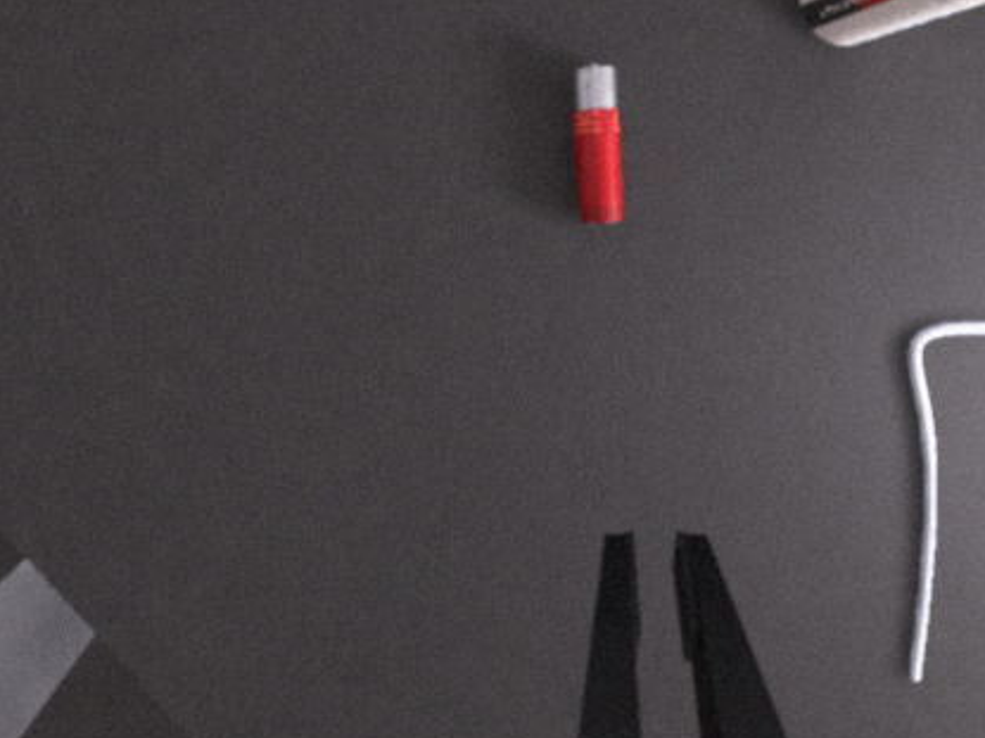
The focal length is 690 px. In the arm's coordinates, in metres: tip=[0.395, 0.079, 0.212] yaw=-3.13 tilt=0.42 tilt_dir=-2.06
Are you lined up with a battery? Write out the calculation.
Battery: pixel (596, 143)
Where the gripper would land: (512, 321)
Gap right in the image ≈ 0.040 m
Gap up in the image ≈ 0.087 m
Image right, in the arm's axes = (cos(yaw), sin(yaw)) = (cos(-3.13), sin(-3.13)) = (-1.000, -0.012)
Image up, in the arm's axes = (-sin(yaw), cos(yaw)) = (0.012, -1.000)
Move = gap right × image right + gap up × image up = 0.040 × (-1.000, -0.012) + 0.087 × (0.012, -1.000) = (-0.039, -0.087) m
Goal = tip + move = (0.395, 0.079) + (-0.039, -0.087) = (0.356, -0.008) m
Distance to move = √((-0.039)² + (-0.087)²) = 0.095 m
Lined up (within 0.02 m)? 0.095 ≥ 0.02, so no
